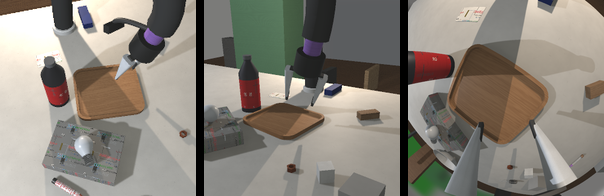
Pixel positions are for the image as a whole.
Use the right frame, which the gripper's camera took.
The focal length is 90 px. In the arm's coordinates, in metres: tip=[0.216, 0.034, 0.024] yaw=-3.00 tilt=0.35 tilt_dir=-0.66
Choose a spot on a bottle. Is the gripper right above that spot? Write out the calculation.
Bottle: pixel (416, 67)
Where the gripper would land: (511, 107)
Offset right in the picture: about -0.151 m
Offset up in the picture: about 0.102 m
Picture right, in the arm's axes = (cos(yaw), sin(yaw)) = (cos(-3.00), sin(-3.00)) = (-0.990, -0.141)
Picture up, in the arm's axes = (-sin(yaw), cos(yaw)) = (0.141, -0.990)
Move = offset right * picture right + offset up * picture up = -0.151 * (-0.990, -0.141) + 0.102 * (0.141, -0.990) = (0.164, -0.080) m
New position = tip + move = (0.216, 0.034) + (0.164, -0.080) = (0.380, -0.046) m
Distance to move = sqrt(0.164^2 + (-0.080)^2) = 0.182 m
Lined up (within 0.02 m)? 0.182 >= 0.02, so no
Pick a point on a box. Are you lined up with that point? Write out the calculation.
Box: pixel (443, 123)
Where the gripper would land: (511, 107)
Offset right in the picture: about -0.194 m
Offset up in the picture: about -0.055 m
Picture right, in the arm's axes = (cos(yaw), sin(yaw)) = (cos(-3.00), sin(-3.00)) = (-0.990, -0.141)
Picture up, in the arm's axes = (-sin(yaw), cos(yaw)) = (0.141, -0.990)
Move = offset right * picture right + offset up * picture up = -0.194 * (-0.990, -0.141) + (-0.055) * (0.141, -0.990) = (0.184, 0.082) m
New position = tip + move = (0.216, 0.034) + (0.184, 0.082) = (0.400, 0.116) m
Distance to move = sqrt(0.184^2 + 0.082^2) = 0.201 m
Lined up (within 0.02 m)? 0.201 >= 0.02, so no
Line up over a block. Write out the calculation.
Block: pixel (595, 89)
Where the gripper would land: (511, 107)
Offset right in the picture: about 0.205 m
Offset up in the picture: about 0.056 m
Picture right, in the arm's axes = (cos(yaw), sin(yaw)) = (cos(-3.00), sin(-3.00)) = (-0.990, -0.141)
Picture up, in the arm's axes = (-sin(yaw), cos(yaw)) = (0.141, -0.990)
Move = offset right * picture right + offset up * picture up = 0.205 * (-0.990, -0.141) + 0.056 * (0.141, -0.990) = (-0.195, -0.084) m
New position = tip + move = (0.216, 0.034) + (-0.195, -0.084) = (0.021, -0.050) m
Distance to move = sqrt((-0.195)^2 + (-0.084)^2) = 0.212 m
Lined up before the move (within 0.02 m)? 0.212 >= 0.02, so no
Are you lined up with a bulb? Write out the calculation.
Bulb: pixel (432, 133)
Where the gripper would land: (511, 107)
Offset right in the picture: about -0.225 m
Offset up in the picture: about -0.078 m
Picture right, in the arm's axes = (cos(yaw), sin(yaw)) = (cos(-3.00), sin(-3.00)) = (-0.990, -0.141)
Picture up, in the arm's axes = (-sin(yaw), cos(yaw)) = (0.141, -0.990)
Move = offset right * picture right + offset up * picture up = -0.225 * (-0.990, -0.141) + (-0.078) * (0.141, -0.990) = (0.212, 0.109) m
New position = tip + move = (0.216, 0.034) + (0.212, 0.109) = (0.428, 0.143) m
Distance to move = sqrt(0.212^2 + 0.109^2) = 0.238 m
Lined up (within 0.02 m)? 0.238 >= 0.02, so no
